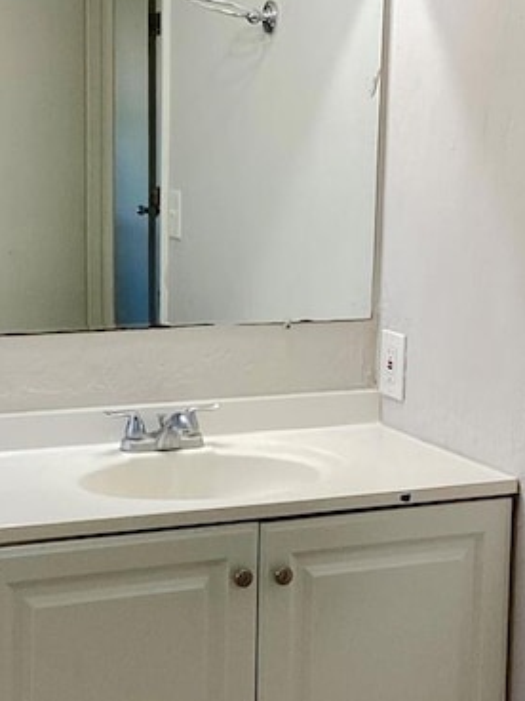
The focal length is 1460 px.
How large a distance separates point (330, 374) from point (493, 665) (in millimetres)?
630

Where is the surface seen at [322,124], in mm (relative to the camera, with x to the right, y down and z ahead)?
(108, -409, 2669)

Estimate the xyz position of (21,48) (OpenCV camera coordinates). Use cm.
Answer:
(-40, -50, 242)

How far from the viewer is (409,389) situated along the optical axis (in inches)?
105

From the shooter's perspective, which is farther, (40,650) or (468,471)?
(468,471)

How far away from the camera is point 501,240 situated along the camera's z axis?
2.37 metres

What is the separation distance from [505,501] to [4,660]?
84 centimetres

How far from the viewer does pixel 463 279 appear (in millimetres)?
2490

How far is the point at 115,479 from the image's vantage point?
8.02 ft

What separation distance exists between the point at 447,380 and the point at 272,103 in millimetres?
583

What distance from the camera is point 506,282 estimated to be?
236cm

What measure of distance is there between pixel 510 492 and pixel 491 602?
7.1 inches

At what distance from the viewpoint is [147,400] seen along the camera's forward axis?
261cm

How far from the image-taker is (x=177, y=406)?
8.58 feet

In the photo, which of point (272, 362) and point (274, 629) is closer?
point (274, 629)

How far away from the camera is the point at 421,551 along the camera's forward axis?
2.32 meters

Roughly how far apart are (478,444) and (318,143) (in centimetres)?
62

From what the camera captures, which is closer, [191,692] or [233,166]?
[191,692]

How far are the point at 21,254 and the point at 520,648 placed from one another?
1042 millimetres

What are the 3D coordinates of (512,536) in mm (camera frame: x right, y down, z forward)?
(399, 297, 2387)

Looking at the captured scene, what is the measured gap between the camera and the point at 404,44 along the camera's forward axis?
2.63 metres
